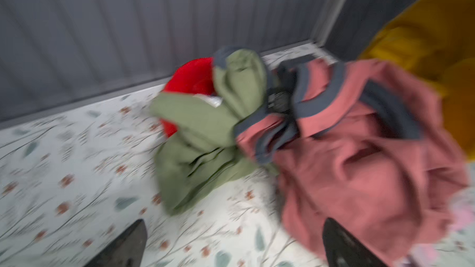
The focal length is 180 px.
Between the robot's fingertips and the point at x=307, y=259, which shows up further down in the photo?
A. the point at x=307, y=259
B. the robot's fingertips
A
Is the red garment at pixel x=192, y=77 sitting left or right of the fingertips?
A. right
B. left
B
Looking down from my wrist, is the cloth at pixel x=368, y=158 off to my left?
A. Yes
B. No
B
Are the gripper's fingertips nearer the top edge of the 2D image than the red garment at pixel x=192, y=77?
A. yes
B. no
B
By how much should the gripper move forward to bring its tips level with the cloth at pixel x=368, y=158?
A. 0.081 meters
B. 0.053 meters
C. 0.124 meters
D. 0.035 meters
A
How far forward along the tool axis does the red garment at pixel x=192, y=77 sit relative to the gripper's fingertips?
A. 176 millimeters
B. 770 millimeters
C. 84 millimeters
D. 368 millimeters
D
